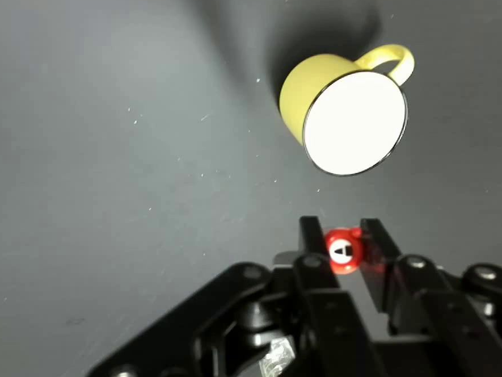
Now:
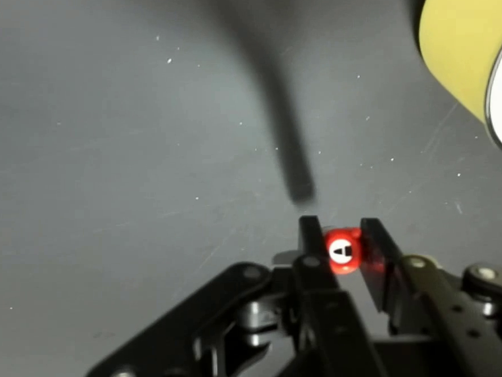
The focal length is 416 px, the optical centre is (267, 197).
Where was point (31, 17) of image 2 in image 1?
[54, 97]
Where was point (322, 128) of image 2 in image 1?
[230, 161]
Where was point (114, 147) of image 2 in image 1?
[97, 175]
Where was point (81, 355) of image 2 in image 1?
[55, 341]
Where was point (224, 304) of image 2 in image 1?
on the gripper
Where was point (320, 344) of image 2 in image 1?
on the gripper
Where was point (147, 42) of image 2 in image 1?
[123, 111]
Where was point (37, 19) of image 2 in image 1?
[58, 98]
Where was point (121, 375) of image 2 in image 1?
on the gripper
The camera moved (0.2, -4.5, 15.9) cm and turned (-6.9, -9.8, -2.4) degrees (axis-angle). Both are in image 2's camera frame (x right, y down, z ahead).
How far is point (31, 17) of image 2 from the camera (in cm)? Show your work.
Match in image 1: (54, 97)
Lens distortion: small
With the camera's turn undone = (54, 97) rotated by (6.9, 9.8, 2.4) degrees = (137, 44)
Shift in x = 137 - 31 = 106 px
Pixels from centre = 137 - 267 = -130 px
Depth = (focal length · move right - pixels from centre · move ahead) / shift = (416 · 0.2 - (-130) · 15.9) / 106 = (83.2 - (-2067)) / 106 = 2150.2 / 106 = 20.3 cm
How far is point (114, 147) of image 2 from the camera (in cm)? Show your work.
Match in image 1: (97, 175)
Lens distortion: small
With the camera's turn undone = (97, 175) rotated by (6.9, 9.8, 2.4) degrees = (176, 121)
Shift in x = 176 - 114 = 62 px
Pixels from centre = 176 - 267 = -91 px
Depth = (focal length · move right - pixels from centre · move ahead) / shift = (416 · 0.2 - (-91) · 15.9) / 62 = (83.2 - (-1446.9)) / 62 = 1530.1 / 62 = 24.7 cm
